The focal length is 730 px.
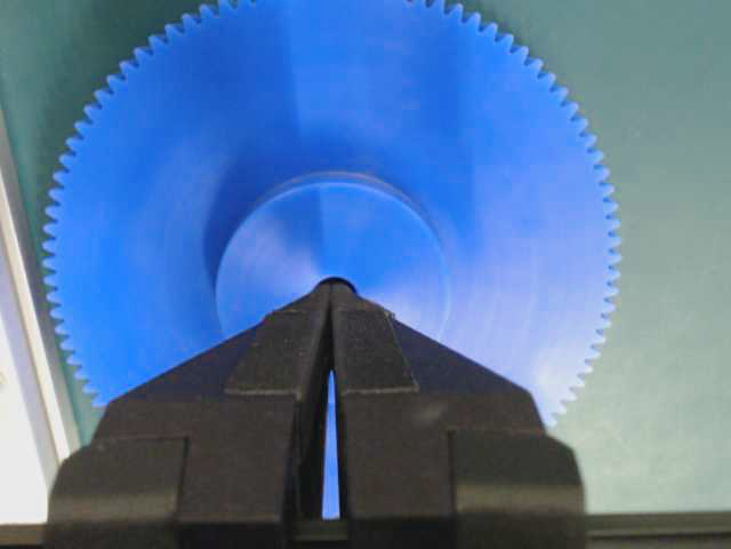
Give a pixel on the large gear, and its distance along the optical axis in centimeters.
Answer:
(343,149), 19.4 centimeters

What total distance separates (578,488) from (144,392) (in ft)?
0.188

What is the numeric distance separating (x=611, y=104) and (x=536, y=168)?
0.031 meters

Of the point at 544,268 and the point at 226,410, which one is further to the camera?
the point at 544,268

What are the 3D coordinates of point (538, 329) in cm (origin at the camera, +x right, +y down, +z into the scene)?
(5.4, 1.7, 21.2)

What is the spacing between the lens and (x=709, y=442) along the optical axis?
0.791ft

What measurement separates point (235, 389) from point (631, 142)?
0.153 m

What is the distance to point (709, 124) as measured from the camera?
207 millimetres

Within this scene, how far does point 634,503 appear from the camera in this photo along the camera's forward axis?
0.813 ft

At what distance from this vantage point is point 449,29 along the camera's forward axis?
0.186 meters

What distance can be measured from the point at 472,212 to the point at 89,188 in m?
0.104

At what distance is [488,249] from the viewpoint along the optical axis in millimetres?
203

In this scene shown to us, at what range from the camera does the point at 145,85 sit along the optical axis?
0.188m

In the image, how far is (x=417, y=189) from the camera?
19.7 cm

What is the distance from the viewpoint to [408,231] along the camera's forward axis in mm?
192

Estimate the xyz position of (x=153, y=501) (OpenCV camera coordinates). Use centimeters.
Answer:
(-2.2, 2.5, 8.0)

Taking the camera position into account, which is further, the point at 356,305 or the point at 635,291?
the point at 635,291

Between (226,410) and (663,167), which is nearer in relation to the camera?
(226,410)
